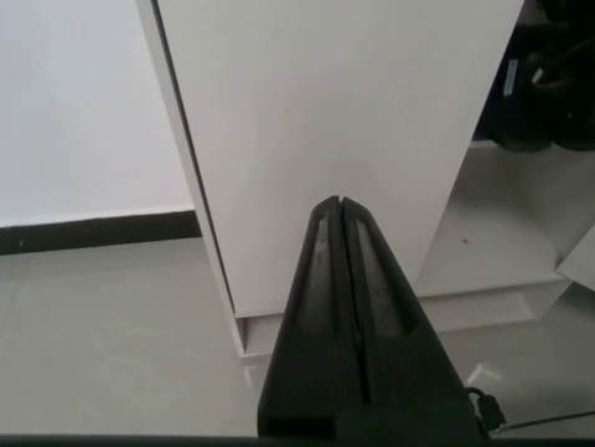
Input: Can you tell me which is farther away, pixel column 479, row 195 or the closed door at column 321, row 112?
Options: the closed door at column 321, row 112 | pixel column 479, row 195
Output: pixel column 479, row 195
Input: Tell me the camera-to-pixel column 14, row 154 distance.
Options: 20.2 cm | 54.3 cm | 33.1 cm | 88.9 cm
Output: 54.3 cm
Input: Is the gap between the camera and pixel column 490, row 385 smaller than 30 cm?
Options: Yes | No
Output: No
